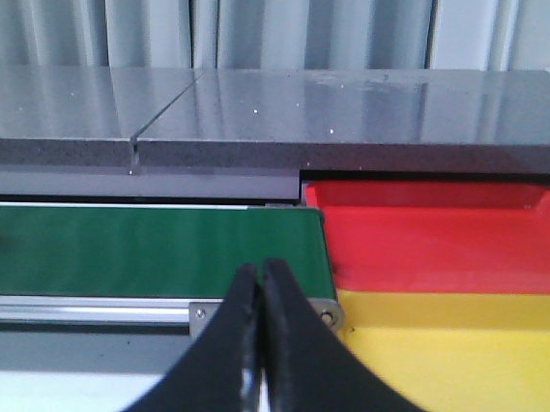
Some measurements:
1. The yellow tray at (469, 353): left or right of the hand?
right
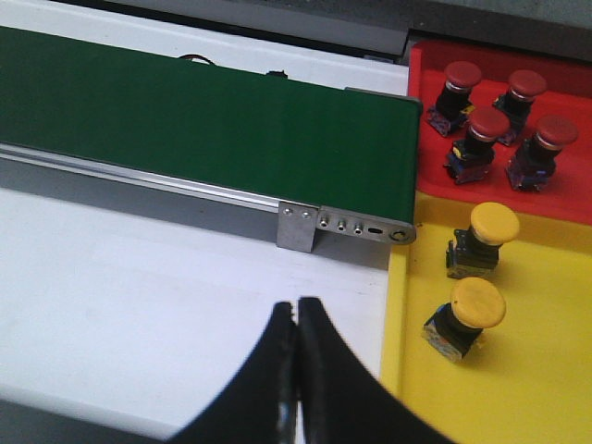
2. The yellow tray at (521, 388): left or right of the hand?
right
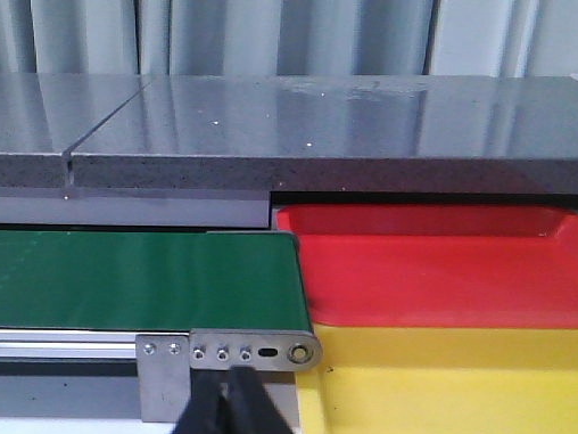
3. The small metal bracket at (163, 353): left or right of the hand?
left
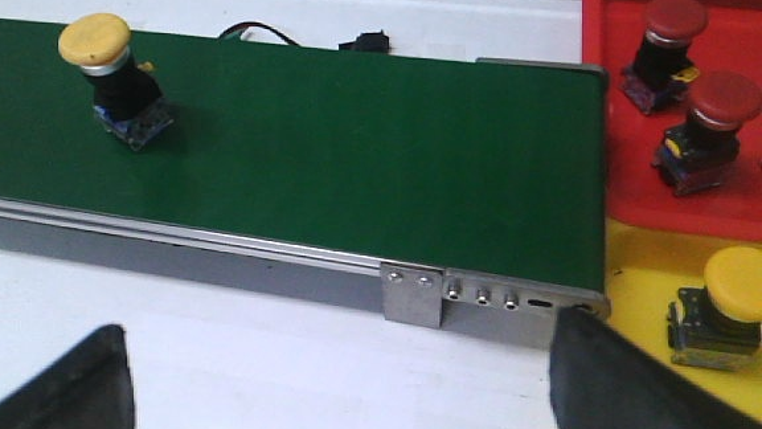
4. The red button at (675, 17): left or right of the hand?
right
